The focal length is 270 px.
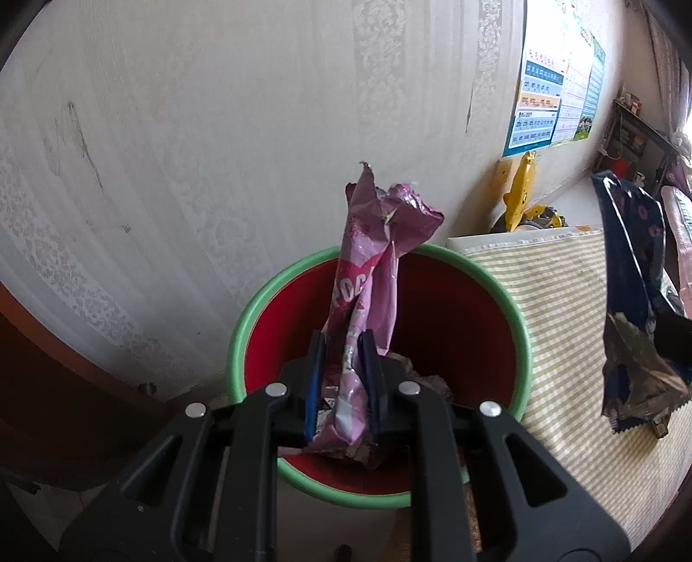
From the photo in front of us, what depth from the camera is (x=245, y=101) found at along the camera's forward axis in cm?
23.5

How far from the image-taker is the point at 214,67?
187mm

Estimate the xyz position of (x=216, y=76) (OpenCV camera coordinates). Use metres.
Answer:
(-0.132, -0.202, 0.196)

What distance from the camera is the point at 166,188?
0.823 ft

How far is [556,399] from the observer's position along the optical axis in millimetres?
165

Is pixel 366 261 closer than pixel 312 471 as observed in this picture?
Yes

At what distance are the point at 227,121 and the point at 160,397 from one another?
64.5cm

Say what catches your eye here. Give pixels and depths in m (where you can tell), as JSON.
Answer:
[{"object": "pink snack wrapper", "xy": [372, 277], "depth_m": 0.122}, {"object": "blue wrapper", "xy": [632, 303]}]

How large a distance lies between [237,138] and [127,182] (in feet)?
0.47

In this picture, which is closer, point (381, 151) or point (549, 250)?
point (549, 250)

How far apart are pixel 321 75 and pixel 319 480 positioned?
1.284 feet

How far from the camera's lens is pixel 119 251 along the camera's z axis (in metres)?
0.26

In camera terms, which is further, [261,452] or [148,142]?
[148,142]

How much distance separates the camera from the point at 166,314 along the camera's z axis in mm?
368

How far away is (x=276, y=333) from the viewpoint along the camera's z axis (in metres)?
0.25

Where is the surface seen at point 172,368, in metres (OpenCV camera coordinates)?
(-0.369, 0.210, 0.458)

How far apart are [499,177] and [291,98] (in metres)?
0.62

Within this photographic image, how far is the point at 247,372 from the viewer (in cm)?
19.2
